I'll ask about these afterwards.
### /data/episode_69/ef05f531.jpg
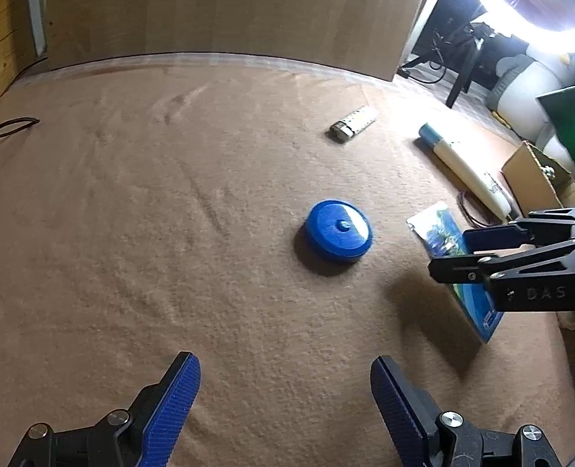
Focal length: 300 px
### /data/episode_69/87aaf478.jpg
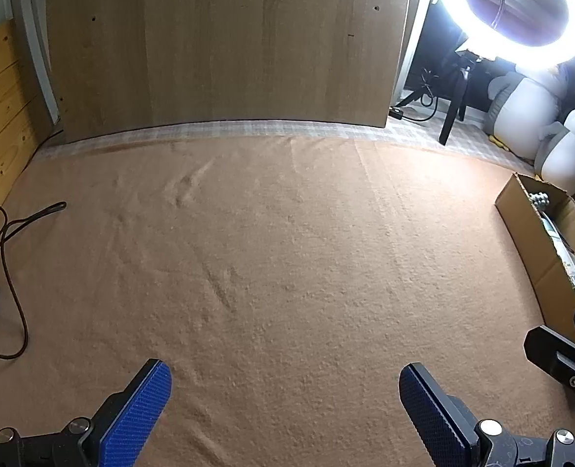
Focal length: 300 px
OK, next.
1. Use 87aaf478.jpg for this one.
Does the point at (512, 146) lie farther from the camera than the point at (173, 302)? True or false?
true
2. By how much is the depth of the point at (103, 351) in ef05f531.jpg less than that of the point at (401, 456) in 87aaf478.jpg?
33 mm
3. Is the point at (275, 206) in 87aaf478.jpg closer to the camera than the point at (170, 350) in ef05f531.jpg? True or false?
false
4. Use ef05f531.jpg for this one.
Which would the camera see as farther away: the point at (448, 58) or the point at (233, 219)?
the point at (448, 58)
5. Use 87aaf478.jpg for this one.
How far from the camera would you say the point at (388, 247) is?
324 mm
